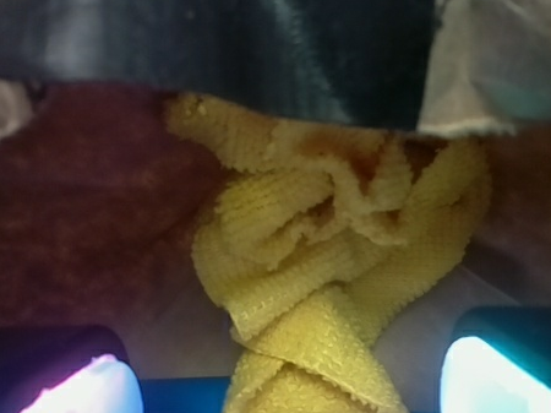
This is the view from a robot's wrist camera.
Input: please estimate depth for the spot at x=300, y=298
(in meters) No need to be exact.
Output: It's about 0.08 meters away.
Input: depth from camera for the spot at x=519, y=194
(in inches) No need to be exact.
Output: I'd say 4 inches.
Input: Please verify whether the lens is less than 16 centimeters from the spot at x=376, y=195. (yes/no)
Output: Yes
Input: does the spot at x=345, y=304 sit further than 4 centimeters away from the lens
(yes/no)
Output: Yes
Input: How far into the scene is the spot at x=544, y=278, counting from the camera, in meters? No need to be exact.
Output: Roughly 0.10 meters.
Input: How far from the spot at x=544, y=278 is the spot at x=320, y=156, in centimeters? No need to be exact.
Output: About 7 centimeters.
